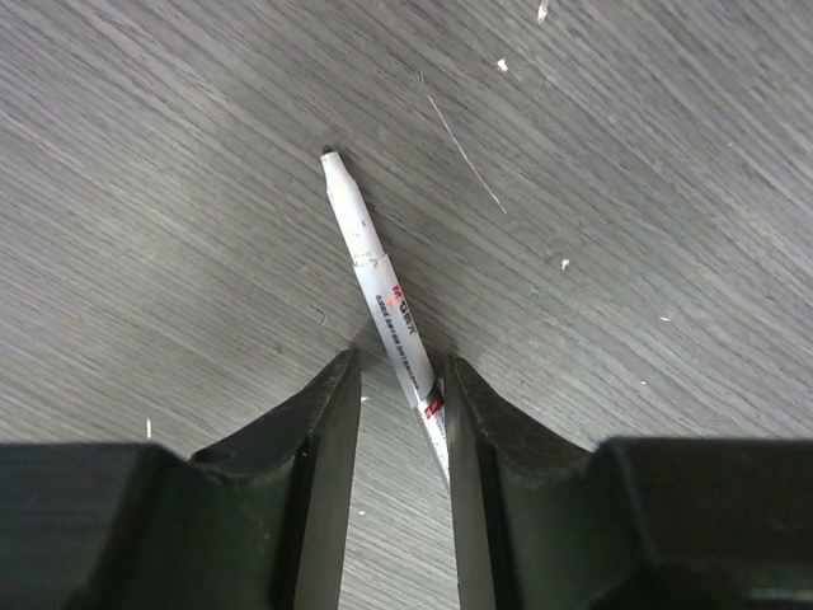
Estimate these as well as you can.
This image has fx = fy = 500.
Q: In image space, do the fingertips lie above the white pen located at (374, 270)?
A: No
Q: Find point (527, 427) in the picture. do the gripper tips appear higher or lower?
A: Higher
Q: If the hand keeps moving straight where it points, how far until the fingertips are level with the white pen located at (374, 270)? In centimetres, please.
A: Around 0.9 cm
